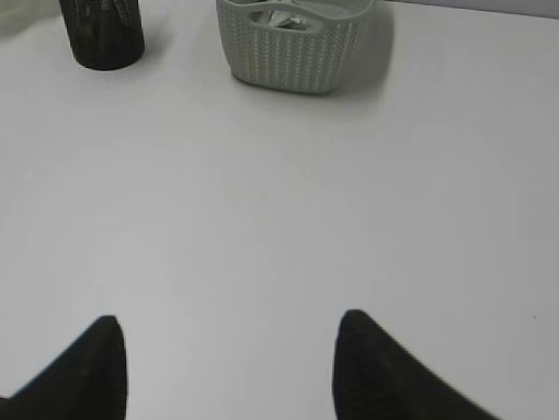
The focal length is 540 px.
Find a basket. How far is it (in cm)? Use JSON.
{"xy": [304, 60], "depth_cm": 49.6}
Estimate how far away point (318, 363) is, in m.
0.351
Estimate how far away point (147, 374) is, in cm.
34.6
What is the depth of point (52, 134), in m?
0.495
